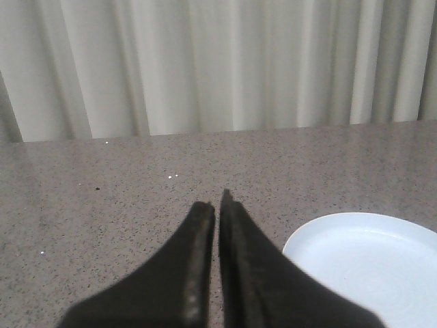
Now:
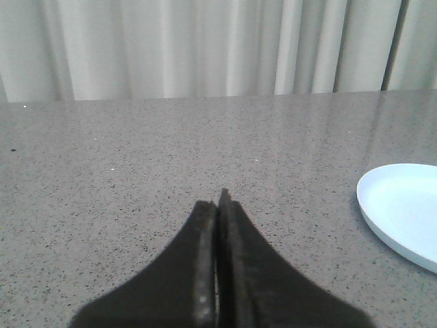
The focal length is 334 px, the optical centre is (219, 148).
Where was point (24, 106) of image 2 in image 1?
[106, 142]
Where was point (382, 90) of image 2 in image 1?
out of view
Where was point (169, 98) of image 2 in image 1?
[238, 131]
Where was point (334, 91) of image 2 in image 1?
[420, 118]
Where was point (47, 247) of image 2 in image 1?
hidden
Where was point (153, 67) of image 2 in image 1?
[222, 101]
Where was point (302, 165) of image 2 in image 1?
[388, 213]
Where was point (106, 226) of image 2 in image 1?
hidden
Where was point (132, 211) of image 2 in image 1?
hidden
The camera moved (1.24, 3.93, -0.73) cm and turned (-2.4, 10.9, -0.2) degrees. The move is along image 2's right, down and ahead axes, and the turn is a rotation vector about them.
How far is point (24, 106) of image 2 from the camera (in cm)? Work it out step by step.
Same point in image 1: (106, 142)
Lens distortion: small
Corrected for the turn = (106, 142) rotated by (2.4, -10.9, 0.2) degrees = (29, 126)
Parallax in y = 126 - 106 = 20 px
Pixels from centre = 126 - 148 = -22 px
Depth = (focal length * move down - pixels from centre * move ahead) / parallax = (334 * 3.93 - (-22) * (-0.73)) / 20 = (1312.62 - 16.06) / 20 = 1296.56 / 20 = 64.8 cm
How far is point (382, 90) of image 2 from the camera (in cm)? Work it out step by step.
Same point in image 1: out of view, so can't triangulate
Depth: about 76.3 cm
